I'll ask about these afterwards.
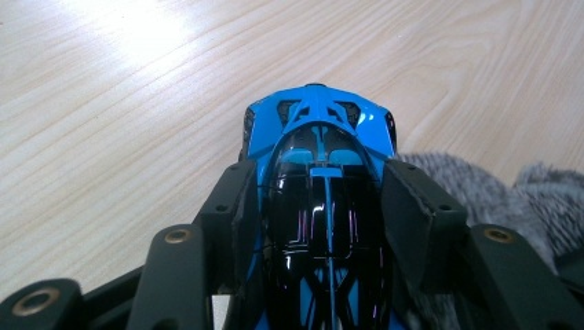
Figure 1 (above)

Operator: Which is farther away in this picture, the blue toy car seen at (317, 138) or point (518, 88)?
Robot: I think point (518, 88).
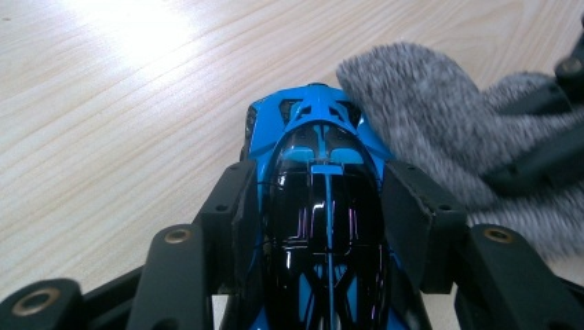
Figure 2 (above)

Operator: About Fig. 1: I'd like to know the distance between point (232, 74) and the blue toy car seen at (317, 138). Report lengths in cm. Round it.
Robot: roughly 9 cm
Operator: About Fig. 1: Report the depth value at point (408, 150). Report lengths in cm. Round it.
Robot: The depth is 15 cm.
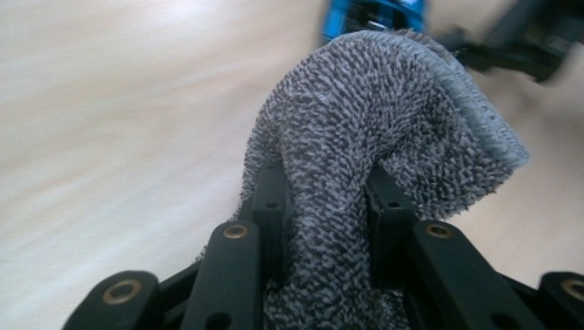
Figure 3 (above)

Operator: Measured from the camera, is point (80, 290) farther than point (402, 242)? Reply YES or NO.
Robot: YES
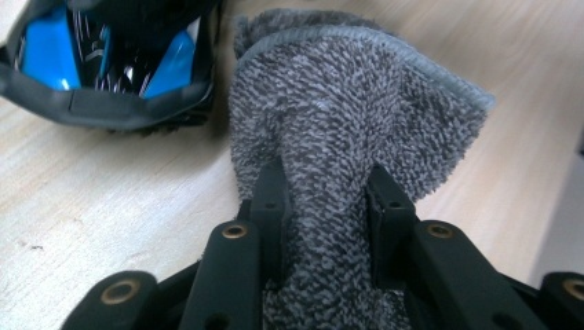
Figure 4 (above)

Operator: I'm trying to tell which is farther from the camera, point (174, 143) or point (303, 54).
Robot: Point (174, 143), by depth.
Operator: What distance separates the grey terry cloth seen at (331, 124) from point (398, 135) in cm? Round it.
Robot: Somewhere around 3 cm.
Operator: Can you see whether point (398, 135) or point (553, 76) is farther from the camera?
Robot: The farther one is point (553, 76).
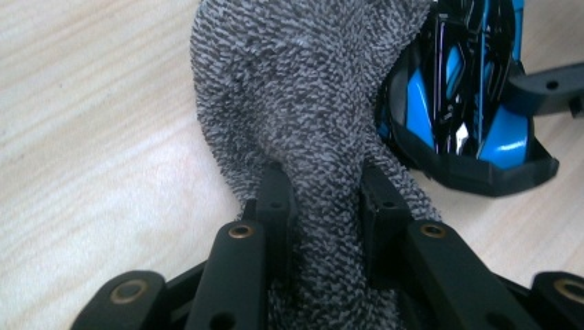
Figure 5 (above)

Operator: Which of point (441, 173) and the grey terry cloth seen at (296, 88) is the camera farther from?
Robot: The more distant is point (441, 173).
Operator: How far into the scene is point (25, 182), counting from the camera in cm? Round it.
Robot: I'd say 11 cm.
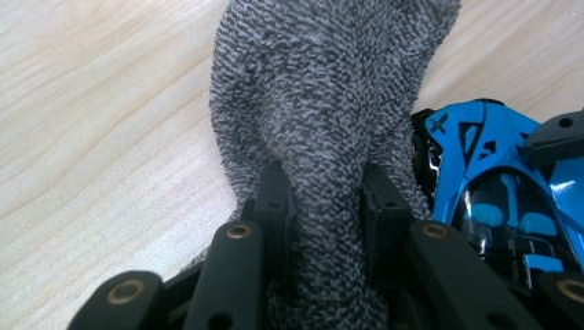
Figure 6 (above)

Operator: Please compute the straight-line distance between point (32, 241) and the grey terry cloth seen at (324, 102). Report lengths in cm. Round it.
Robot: 12 cm
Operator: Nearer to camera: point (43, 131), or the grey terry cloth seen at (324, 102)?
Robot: The grey terry cloth seen at (324, 102) is nearer the lens.
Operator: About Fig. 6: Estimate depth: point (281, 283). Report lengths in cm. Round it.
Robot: 7 cm or so.
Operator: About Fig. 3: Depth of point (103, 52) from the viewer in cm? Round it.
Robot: Around 17 cm.
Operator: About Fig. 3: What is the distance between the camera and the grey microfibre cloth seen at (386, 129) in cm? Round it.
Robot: Around 8 cm.
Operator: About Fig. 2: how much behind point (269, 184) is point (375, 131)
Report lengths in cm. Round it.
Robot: 2 cm farther.
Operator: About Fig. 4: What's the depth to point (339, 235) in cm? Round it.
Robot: Its depth is about 7 cm.
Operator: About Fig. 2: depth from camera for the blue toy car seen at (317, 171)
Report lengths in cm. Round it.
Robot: The blue toy car seen at (317, 171) sits about 9 cm away.
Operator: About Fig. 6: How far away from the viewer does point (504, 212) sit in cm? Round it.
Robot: Estimated at 10 cm.
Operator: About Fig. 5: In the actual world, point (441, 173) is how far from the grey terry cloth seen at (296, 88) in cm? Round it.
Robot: Around 6 cm.
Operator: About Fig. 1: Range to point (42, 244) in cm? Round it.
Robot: The camera is 12 cm from point (42, 244).
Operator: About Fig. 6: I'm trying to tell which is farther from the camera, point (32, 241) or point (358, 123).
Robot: It's point (32, 241).
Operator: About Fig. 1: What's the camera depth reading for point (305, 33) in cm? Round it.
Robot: Approximately 20 cm.
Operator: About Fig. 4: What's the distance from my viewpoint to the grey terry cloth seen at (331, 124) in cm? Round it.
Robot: I'd say 8 cm.
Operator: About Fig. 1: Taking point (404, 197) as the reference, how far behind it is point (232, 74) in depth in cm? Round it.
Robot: Around 10 cm deeper.
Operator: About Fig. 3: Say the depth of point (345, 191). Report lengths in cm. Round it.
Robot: Roughly 7 cm.
